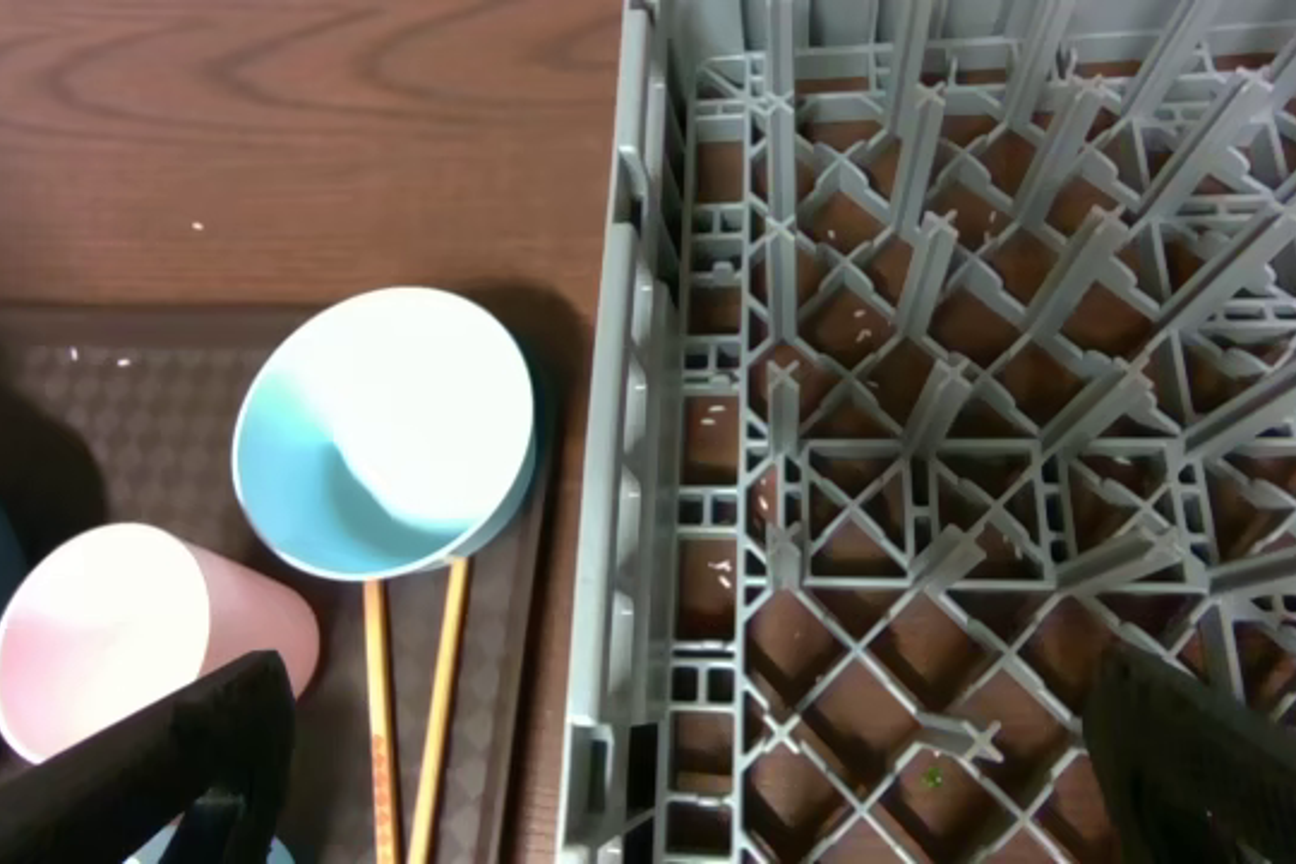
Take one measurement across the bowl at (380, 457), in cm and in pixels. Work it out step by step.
Real span ≈ 11.6 cm
Opposite edges: (236, 433), (531, 433)
Span in pixels = 531 - 236 = 295 px
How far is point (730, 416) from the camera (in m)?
0.331
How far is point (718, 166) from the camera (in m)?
0.373
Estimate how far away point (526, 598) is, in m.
0.321
